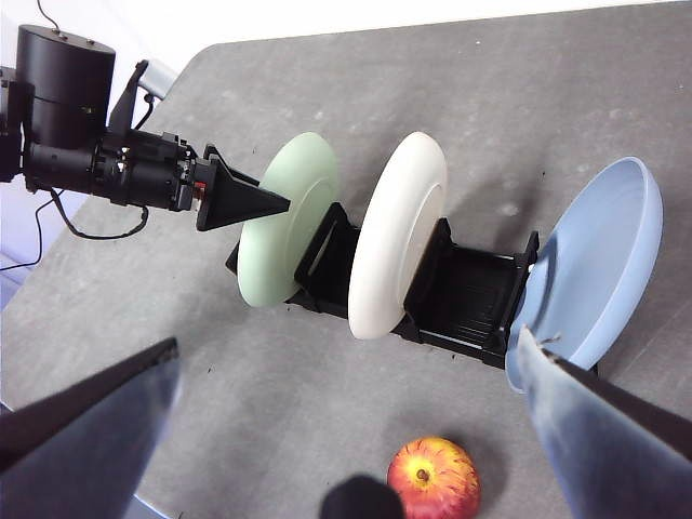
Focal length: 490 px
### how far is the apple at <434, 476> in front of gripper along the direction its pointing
Looks like 17.8 centimetres.

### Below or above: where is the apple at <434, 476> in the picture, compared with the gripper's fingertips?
The apple at <434, 476> appears below the gripper's fingertips in the picture.

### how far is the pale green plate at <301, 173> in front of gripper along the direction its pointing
Looks like 35.9 centimetres.

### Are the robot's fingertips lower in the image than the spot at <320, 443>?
No.

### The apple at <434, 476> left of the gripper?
No.

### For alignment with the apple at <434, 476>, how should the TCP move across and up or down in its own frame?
Shift 6.2 centimetres to the right and 22.4 centimetres down.

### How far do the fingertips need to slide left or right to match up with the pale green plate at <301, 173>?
Approximately 5.1 centimetres to the left.

